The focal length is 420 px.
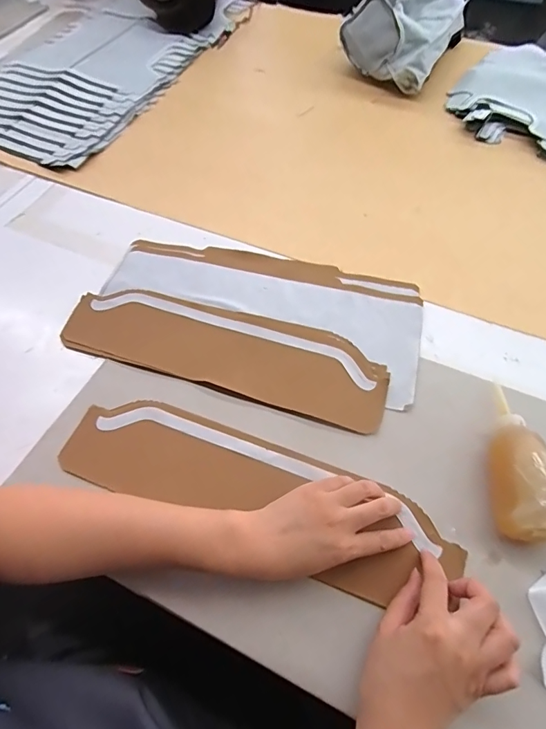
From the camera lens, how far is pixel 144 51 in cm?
90.5

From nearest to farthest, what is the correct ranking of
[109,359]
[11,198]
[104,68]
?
1. [109,359]
2. [11,198]
3. [104,68]

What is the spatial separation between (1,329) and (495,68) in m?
1.028

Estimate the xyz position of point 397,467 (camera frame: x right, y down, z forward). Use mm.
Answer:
(133, 110, 446)

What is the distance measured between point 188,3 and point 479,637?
1262mm

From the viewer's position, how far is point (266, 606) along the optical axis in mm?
380

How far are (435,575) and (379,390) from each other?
0.205m

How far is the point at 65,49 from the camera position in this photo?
3.076 ft

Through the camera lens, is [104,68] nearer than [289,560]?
No

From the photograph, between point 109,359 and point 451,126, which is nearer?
point 109,359

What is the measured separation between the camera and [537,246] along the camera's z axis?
24.55 inches

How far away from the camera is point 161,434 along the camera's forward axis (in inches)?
18.72

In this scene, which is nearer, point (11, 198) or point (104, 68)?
point (11, 198)

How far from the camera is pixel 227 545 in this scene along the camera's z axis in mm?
359

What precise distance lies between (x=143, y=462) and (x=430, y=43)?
35.35 inches

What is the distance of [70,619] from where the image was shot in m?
0.515

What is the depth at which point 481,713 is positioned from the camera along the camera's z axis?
33.7cm

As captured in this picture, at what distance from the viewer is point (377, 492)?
0.390 metres

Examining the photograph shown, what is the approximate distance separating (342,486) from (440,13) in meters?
1.002

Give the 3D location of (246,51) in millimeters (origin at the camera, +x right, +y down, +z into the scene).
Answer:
(-59, -694, 928)

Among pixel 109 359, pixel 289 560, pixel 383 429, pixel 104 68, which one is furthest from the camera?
pixel 104 68

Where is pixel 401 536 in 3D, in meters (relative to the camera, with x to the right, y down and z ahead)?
(0.122, 0.162, 0.396)

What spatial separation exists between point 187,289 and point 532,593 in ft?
1.683
